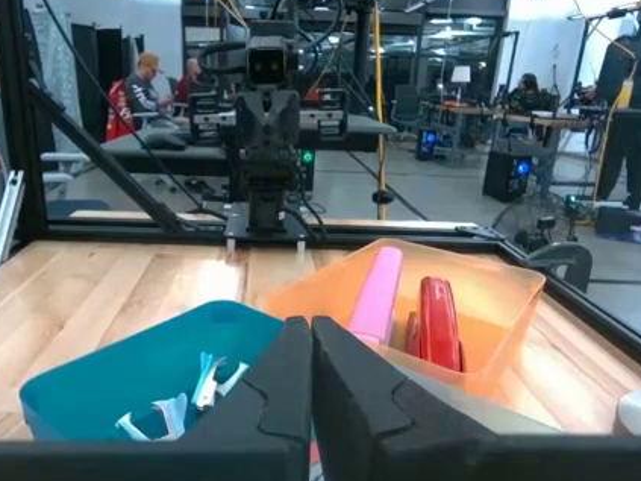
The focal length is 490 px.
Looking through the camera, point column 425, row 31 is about 15.1 ft away.
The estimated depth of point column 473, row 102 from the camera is 15.1 ft.
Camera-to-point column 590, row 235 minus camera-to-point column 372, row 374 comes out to 12.5 ft.
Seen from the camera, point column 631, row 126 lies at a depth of 11.6 ft.
